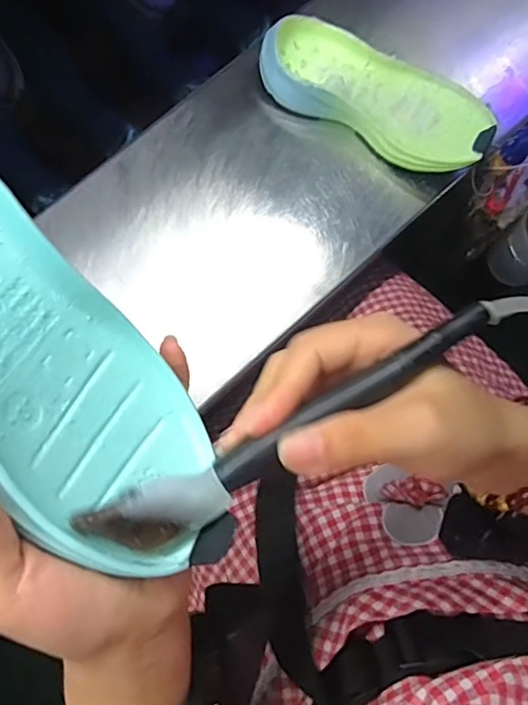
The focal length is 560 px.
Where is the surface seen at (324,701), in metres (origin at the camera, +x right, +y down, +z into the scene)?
(0.035, 0.203, 0.327)

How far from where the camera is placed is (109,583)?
20.4cm

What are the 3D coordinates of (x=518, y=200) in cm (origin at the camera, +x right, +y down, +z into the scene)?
(27.8, -16.5, 61.0)

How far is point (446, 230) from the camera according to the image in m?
0.730

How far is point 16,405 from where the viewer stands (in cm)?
19.8

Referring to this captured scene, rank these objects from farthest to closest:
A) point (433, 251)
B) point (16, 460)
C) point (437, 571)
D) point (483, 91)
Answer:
point (433, 251), point (483, 91), point (437, 571), point (16, 460)

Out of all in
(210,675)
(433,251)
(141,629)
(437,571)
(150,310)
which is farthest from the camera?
(433,251)

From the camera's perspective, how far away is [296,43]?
0.537 m

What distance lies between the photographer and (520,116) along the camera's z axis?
56.7 centimetres

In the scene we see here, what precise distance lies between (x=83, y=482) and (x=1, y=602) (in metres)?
0.047

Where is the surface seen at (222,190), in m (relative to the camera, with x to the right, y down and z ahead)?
(-0.039, -0.154, 0.535)

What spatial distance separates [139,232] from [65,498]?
1.193ft

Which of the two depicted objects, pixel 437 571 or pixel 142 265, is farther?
pixel 142 265

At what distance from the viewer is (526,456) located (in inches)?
9.44

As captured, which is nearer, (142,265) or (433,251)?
(142,265)

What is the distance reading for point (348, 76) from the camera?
1.772 ft

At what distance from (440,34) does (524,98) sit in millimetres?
111

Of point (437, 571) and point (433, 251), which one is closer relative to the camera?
point (437, 571)

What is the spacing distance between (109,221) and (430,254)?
43.7cm

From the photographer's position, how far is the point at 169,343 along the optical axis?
0.814 ft

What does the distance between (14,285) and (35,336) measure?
0.020 m

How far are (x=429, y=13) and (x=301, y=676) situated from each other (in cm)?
62.4

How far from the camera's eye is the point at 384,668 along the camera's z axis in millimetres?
320
